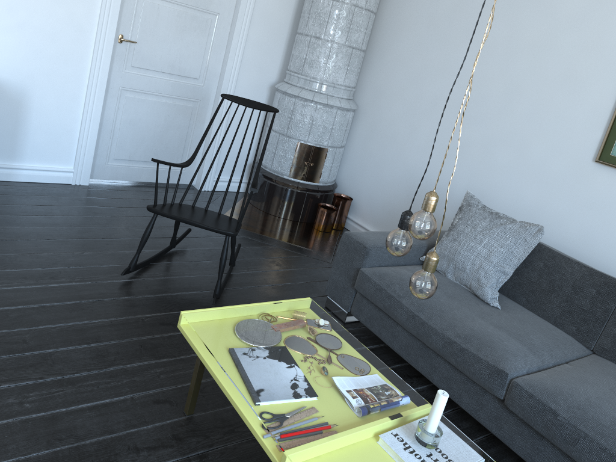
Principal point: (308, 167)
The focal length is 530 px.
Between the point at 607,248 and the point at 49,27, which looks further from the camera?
the point at 49,27

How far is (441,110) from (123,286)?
2528 mm

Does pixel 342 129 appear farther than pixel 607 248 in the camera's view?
Yes

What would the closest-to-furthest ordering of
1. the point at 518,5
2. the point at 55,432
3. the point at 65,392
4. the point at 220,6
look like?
the point at 55,432
the point at 65,392
the point at 518,5
the point at 220,6

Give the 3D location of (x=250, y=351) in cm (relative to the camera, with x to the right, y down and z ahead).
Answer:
(-116, 371, 1072)

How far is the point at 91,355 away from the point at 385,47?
10.8ft

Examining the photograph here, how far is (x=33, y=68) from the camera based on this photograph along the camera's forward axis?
3.58 meters

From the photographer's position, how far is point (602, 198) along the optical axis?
304cm

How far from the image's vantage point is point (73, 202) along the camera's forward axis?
3642 mm

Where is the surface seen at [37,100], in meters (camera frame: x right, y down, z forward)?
(-1.87, -0.47, 3.66)

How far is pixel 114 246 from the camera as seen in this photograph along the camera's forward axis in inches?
124

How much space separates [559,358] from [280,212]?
250cm

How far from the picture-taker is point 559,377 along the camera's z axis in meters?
2.22

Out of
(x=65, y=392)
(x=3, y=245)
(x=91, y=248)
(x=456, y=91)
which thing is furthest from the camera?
(x=456, y=91)

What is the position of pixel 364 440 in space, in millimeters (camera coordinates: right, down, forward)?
(1118, 5420, 10525)

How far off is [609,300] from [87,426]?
240 centimetres

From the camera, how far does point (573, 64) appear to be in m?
3.22

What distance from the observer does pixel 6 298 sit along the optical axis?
2389mm

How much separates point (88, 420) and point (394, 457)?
401 inches

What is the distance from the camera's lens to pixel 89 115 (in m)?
3.86

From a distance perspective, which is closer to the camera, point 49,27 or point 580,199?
point 580,199

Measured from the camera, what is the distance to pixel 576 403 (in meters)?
2.04

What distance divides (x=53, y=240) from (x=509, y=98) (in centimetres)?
298
